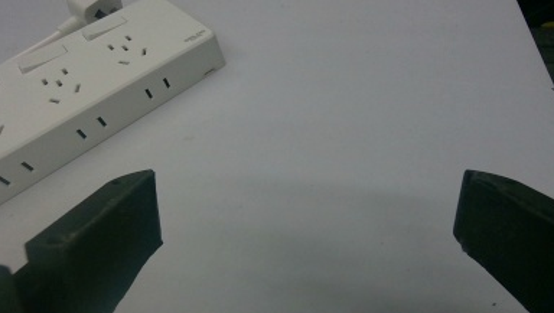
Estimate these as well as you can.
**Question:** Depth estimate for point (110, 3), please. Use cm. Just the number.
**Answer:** 24.3

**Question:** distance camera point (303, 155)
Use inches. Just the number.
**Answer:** 6.5

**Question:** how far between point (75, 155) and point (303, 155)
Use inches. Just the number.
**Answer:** 5.2

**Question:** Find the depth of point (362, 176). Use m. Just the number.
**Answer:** 0.152

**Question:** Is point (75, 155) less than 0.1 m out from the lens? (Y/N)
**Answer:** N

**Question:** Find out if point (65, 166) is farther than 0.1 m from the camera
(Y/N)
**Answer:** Y

